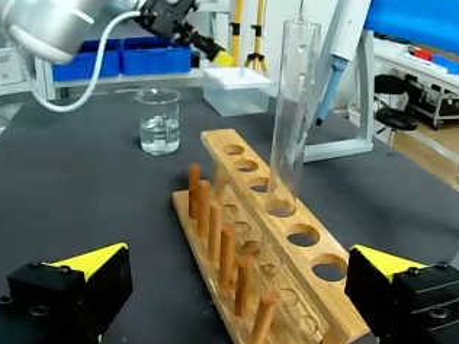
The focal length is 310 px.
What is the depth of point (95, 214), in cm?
30.6
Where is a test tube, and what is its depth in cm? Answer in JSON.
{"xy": [295, 111], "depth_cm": 17.6}
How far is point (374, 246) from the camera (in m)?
0.288
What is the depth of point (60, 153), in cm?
41.5
